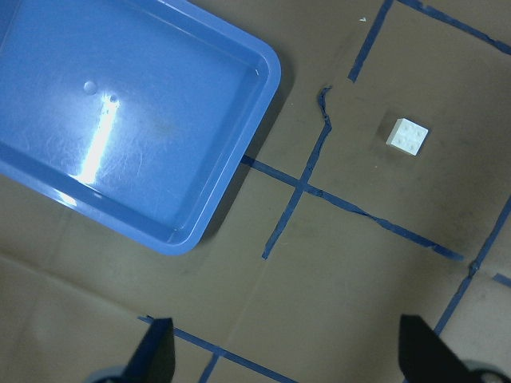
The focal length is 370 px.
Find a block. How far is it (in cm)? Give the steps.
Position in the image: (407, 136)
Edges: (392, 130), (421, 143)
Apparent span = sqrt((421 - 392)^2 + (143 - 130)^2) = 32 px
True span ≈ 3.6 cm
Depth = focal length * true span / apparent span = 370 * 3.6 / 32 = 41.6 cm
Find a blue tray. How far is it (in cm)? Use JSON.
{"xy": [136, 100], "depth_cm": 43.8}
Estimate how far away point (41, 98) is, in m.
0.44
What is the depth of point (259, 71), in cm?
42.3
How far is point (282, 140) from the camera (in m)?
0.44
